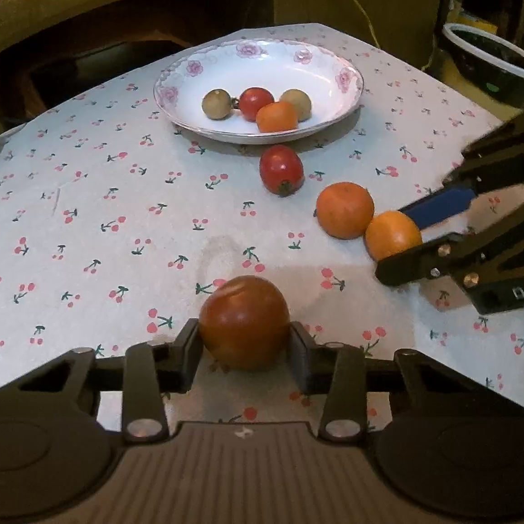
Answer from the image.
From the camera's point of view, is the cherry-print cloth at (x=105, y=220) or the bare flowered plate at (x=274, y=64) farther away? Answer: the bare flowered plate
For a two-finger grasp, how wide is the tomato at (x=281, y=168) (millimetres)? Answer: approx. 29 mm
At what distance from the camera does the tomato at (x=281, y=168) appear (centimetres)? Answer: approx. 21.3 cm
